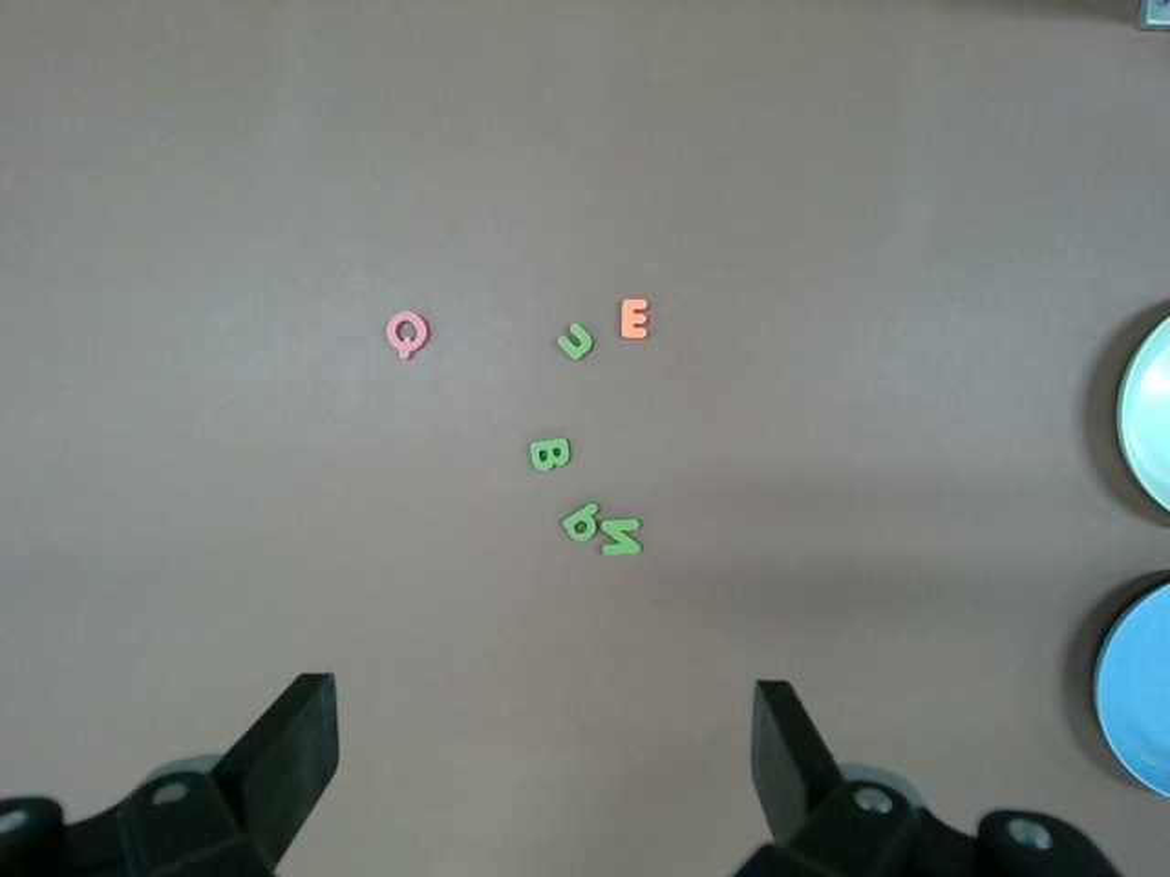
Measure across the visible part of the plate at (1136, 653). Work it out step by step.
Actual span ≈ 14.4 cm
Opposite edges: (1132, 605), (1132, 773)
Apparent span = 773 − 605 = 168 px
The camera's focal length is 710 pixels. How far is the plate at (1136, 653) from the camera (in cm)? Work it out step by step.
Distance = focal length × actual span ÷ apparent span = 710 × 14.4 ÷ 168 = 60.9 cm
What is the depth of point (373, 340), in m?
0.60
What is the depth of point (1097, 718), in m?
0.61
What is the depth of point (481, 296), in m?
0.59
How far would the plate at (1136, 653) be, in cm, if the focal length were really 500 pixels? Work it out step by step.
Distance = focal length × actual span ÷ apparent span = 500 × 14.4 ÷ 168 = 42.9 cm
